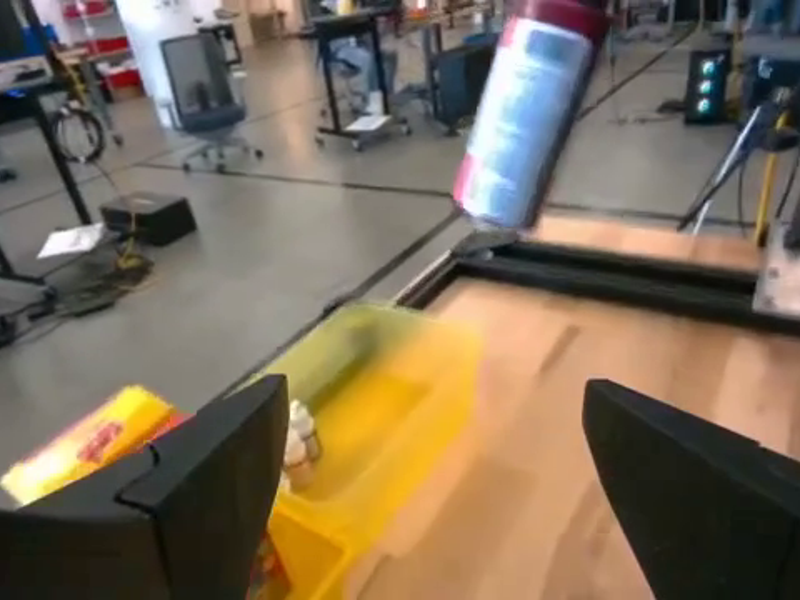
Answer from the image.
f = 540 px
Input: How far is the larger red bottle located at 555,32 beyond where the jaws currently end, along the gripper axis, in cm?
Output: 9.2 cm more.
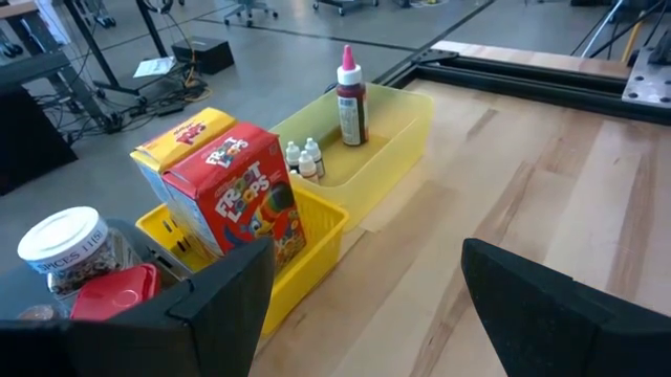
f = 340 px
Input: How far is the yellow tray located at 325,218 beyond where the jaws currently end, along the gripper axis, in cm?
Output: 16.2 cm more.
